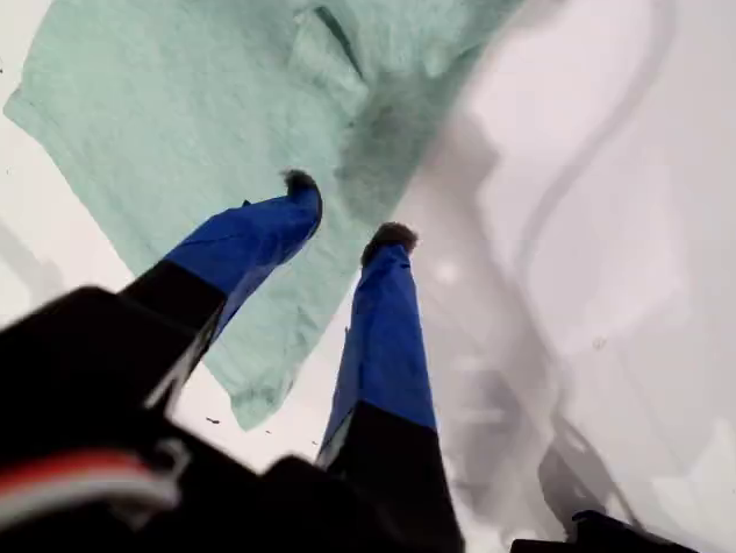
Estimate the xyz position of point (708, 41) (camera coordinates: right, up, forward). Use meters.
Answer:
(0.130, 0.089, 0.220)

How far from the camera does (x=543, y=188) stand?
0.860 feet

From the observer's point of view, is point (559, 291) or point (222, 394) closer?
point (559, 291)

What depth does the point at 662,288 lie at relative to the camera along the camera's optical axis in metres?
0.256

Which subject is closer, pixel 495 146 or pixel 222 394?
pixel 495 146

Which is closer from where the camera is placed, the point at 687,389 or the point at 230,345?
the point at 687,389

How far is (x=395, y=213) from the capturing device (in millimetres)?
296

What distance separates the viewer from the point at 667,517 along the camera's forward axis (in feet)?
0.954

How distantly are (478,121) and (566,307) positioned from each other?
9.8 cm

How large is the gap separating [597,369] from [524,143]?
115 millimetres

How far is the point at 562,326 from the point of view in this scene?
28.0 cm

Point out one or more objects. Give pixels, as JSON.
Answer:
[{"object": "t-shirt", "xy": [171, 101]}]

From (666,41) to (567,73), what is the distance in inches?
1.46

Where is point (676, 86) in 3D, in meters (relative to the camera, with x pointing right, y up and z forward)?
(0.122, 0.075, 0.229)

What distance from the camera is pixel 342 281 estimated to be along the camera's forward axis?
321 mm

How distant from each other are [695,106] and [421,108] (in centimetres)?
11.2

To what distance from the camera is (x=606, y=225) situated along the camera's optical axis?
0.841 ft

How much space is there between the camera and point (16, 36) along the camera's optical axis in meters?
0.339
